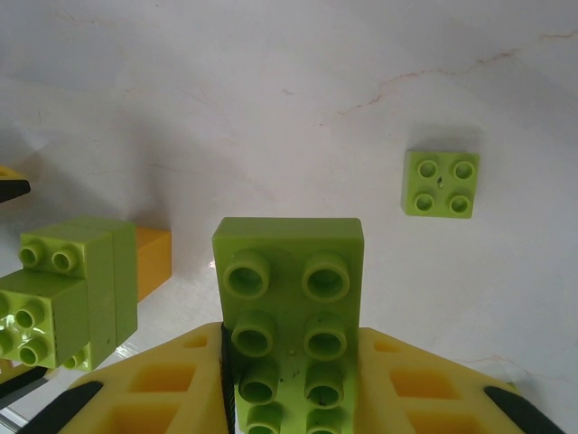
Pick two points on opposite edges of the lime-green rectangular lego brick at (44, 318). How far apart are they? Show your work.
Physical span ≈ 3.8 cm
Opposite edges: (44, 272), (44, 366)
Span in pixels = 366 - 272 = 94 px
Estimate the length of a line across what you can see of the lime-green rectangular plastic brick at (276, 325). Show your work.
Physical span ≈ 3.1 cm
Opposite edges: (225, 325), (358, 326)
Span in pixels = sqrt((358 - 225)^2 + (326 - 325)^2) = 133 px
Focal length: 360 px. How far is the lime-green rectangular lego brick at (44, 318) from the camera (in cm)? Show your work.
Distance = focal length * physical span / span in pixels = 360 * 3.8 / 94 = 14.6 cm
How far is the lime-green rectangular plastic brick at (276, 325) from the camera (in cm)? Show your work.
Distance = focal length * physical span / span in pixels = 360 * 3.1 / 133 = 8.4 cm
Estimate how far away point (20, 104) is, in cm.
22.3
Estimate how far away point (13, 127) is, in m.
0.228
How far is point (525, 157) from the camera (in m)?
0.179
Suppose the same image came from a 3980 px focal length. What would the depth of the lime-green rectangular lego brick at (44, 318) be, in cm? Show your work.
Distance = focal length * physical span / span in pixels = 3980 * 3.8 / 94 = 160.9 cm
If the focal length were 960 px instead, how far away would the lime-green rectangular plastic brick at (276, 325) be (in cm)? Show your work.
Distance = focal length * physical span / span in pixels = 960 * 3.1 / 133 = 22.4 cm
